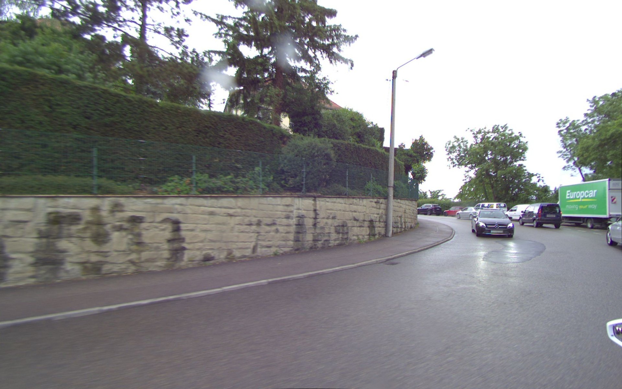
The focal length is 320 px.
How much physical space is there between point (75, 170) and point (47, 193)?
955 millimetres

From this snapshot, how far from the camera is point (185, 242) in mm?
8168

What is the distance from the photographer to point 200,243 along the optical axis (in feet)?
27.7

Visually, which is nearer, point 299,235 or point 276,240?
point 276,240

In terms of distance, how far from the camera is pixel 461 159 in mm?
47549

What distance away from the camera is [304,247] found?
10.9 m

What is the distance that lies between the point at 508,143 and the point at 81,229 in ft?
153

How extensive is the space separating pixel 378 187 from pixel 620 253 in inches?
356

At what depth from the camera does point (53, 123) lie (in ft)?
23.5

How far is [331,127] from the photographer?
15.5m

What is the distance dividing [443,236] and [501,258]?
21.7 feet

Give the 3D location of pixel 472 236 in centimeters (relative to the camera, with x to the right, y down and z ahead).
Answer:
(835, 199, 1672)

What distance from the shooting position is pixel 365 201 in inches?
554

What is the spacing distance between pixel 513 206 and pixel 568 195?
9.08 m

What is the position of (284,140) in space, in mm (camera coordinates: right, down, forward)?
(-1068, -1970, 11664)

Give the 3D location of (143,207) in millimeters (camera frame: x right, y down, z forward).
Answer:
(-4063, 247, 7641)

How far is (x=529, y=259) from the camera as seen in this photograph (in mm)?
9342

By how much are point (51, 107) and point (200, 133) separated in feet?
10.9

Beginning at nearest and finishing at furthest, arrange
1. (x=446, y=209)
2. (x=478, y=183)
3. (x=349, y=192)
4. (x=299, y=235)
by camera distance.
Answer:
1. (x=299, y=235)
2. (x=349, y=192)
3. (x=446, y=209)
4. (x=478, y=183)

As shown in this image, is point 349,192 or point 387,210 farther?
point 387,210

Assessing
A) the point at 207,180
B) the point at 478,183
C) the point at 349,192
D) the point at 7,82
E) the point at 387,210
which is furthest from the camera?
the point at 478,183

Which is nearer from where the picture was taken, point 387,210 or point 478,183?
point 387,210

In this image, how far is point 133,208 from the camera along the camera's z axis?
296 inches
